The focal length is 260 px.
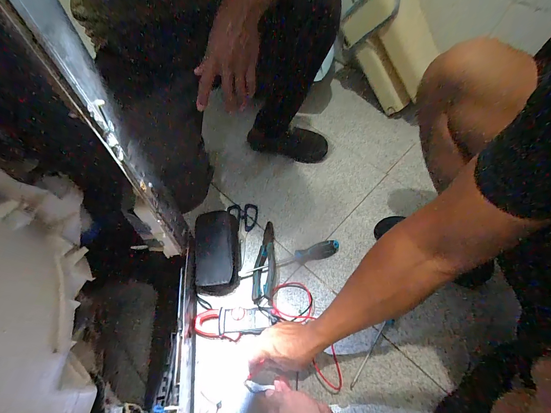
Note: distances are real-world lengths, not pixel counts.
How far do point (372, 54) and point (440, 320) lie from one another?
86.9 cm

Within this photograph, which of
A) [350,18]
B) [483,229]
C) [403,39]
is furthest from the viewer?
[403,39]

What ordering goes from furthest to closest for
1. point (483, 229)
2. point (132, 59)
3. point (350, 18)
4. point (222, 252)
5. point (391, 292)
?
point (350, 18) > point (222, 252) > point (132, 59) > point (391, 292) > point (483, 229)

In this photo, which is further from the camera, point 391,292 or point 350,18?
point 350,18

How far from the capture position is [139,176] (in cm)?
32.8

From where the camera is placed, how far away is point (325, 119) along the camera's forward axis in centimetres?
92.2

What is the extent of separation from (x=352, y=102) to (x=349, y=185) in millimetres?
390

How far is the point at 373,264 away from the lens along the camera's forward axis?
0.367 m

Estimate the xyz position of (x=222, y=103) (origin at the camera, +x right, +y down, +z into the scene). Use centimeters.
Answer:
(-14.1, -27.8, 69.8)

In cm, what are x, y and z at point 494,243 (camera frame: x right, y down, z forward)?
(25.2, 4.2, 29.8)

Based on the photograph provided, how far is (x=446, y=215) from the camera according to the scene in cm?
31.7

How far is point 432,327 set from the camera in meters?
0.561

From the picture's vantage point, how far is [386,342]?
557 millimetres

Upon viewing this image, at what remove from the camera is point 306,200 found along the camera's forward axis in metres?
0.745

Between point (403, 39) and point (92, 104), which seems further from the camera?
point (403, 39)

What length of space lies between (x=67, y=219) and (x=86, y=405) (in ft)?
0.716

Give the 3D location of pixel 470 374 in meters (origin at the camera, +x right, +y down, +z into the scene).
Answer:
(0.386, 0.332, 0.514)

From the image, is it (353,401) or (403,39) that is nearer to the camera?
(353,401)

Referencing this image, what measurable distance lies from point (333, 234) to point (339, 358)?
11.18 inches

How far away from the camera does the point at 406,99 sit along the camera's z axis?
122.0 centimetres

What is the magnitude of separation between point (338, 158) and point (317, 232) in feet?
0.912

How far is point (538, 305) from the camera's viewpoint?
32.6cm

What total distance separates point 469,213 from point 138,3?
0.492m
